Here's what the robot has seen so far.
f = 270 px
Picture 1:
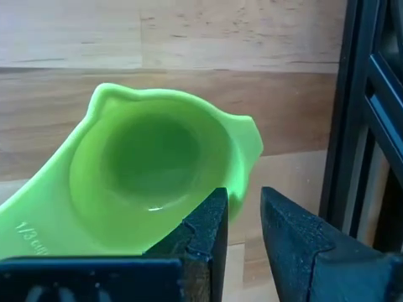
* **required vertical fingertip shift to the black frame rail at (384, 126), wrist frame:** Up by 0.02 m
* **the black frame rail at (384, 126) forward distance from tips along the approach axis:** 0.03 m
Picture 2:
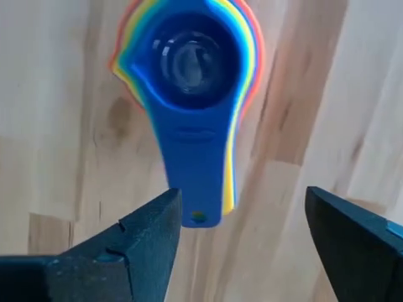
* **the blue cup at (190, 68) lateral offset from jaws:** Left by 0.03 m
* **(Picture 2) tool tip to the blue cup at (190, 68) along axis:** 0.06 m
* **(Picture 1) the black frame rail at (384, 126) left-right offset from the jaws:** Right by 0.07 m
